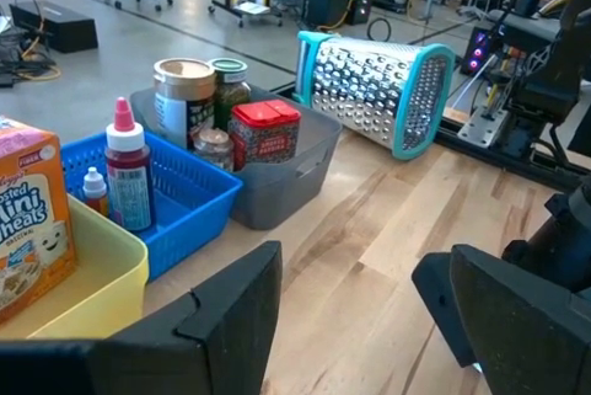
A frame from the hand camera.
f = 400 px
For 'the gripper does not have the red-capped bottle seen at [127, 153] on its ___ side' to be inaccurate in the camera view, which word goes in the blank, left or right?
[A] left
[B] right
[A] left
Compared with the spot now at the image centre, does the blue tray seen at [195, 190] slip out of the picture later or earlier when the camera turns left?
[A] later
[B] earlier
[A] later
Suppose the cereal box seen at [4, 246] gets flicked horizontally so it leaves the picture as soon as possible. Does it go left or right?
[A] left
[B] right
[A] left
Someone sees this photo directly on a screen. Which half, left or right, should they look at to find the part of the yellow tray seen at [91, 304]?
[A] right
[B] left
[B] left
